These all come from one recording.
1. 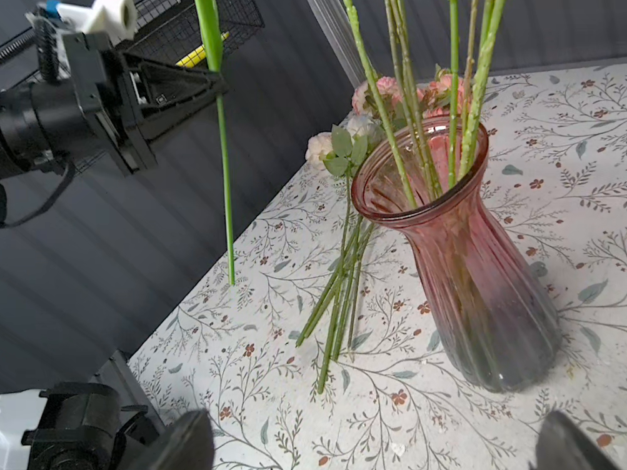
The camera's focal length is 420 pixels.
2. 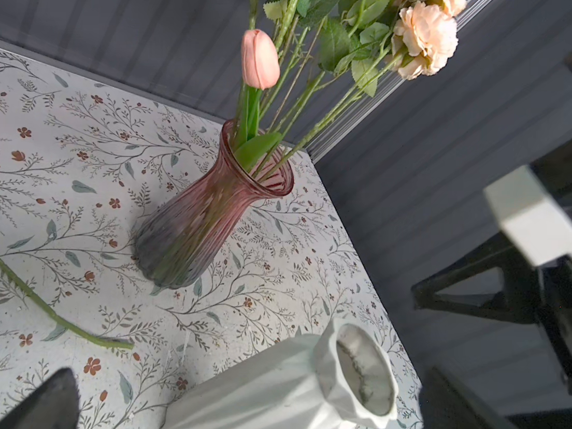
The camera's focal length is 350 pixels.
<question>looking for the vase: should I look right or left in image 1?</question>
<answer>right</answer>
